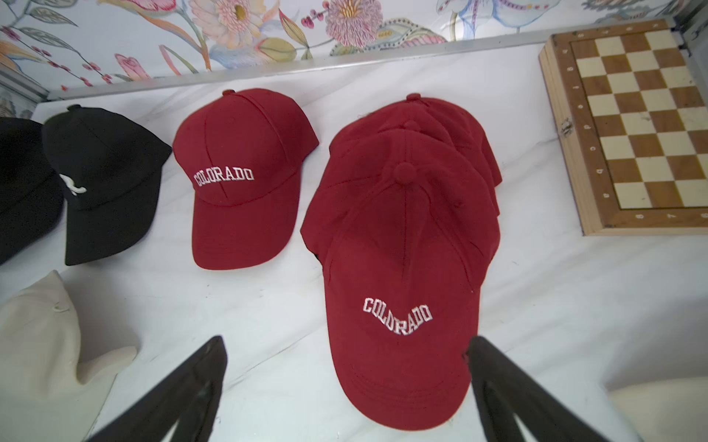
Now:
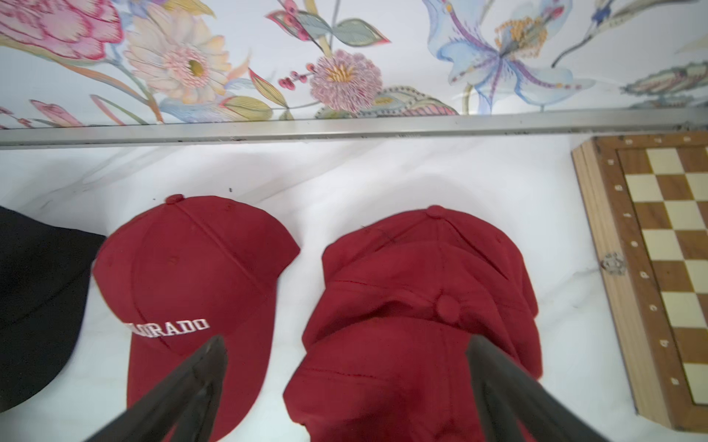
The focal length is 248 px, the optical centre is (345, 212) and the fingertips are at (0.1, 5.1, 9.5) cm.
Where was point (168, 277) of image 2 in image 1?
[229, 130]
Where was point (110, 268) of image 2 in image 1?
[189, 130]
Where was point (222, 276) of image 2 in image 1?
[264, 137]
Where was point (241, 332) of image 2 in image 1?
[275, 196]
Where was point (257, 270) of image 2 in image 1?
[288, 144]
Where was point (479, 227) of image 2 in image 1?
[448, 105]
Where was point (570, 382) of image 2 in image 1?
[529, 218]
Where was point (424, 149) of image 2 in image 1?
[418, 65]
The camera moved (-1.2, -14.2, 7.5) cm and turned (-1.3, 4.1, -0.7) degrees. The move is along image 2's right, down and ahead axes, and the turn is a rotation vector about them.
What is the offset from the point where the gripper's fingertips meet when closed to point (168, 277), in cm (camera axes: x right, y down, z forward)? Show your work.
In image 1: (229, 130)
Lens distortion: small, but non-square pixels can throw off triangulation
Depth by eye ≈ 19.2 cm
Right of the camera ≈ -13.7 cm
Down from the camera ≈ 4.8 cm
From the fingertips = (right, down, depth) − fingertips = (-13.7, 4.8, 19.2) − (0.1, 5.1, 9.5) = (-13.8, -0.3, 9.7) cm
If I closed now, would that point be between the fingertips? no
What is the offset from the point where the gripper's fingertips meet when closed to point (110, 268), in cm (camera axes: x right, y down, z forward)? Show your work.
In image 1: (189, 130)
Lens distortion: small, but non-square pixels can throw off triangulation
Depth by eye ≈ 20.4 cm
Right of the camera ≈ -19.4 cm
Down from the camera ≈ 4.4 cm
From the fingertips = (right, down, depth) − fingertips = (-19.4, 4.4, 20.4) − (0.1, 5.1, 9.5) = (-19.5, -0.7, 10.9) cm
If I closed now, would that point be between the fingertips? no
